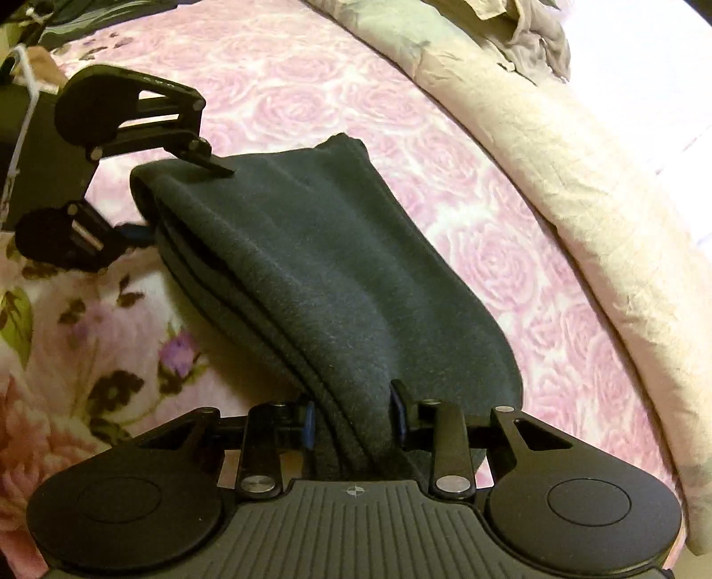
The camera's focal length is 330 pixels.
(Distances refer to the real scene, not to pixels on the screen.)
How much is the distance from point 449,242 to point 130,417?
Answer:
332 millimeters
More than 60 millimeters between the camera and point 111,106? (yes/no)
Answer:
Yes
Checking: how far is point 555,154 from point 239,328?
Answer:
487 millimeters
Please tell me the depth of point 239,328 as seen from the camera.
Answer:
146 millimeters
